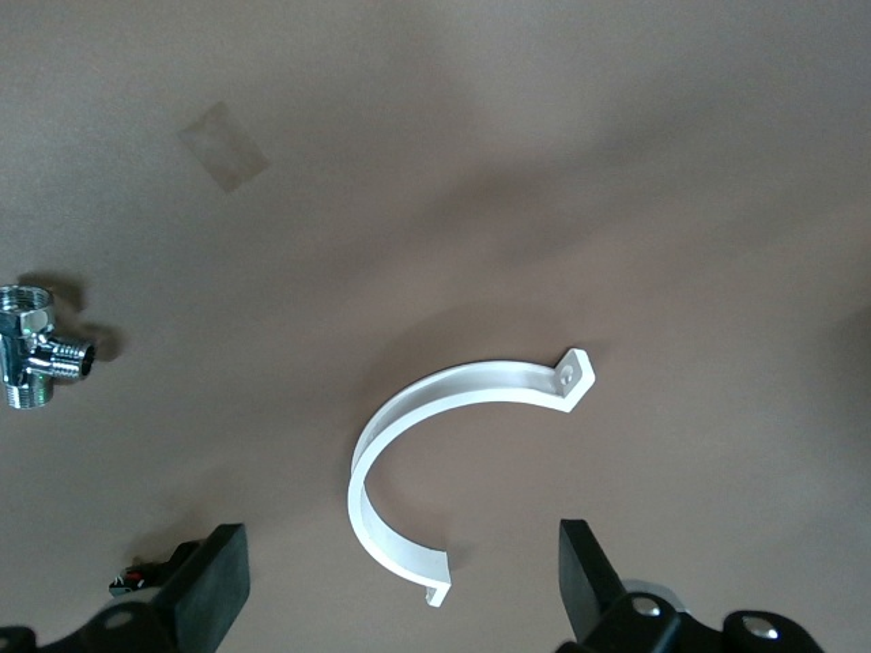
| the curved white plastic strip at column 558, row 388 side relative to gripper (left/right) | Right |
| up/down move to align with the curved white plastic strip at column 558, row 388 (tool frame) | 0.9 inches up |
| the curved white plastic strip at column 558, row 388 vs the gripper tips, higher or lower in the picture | Higher |
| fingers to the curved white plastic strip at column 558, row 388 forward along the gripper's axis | 4.4 inches |
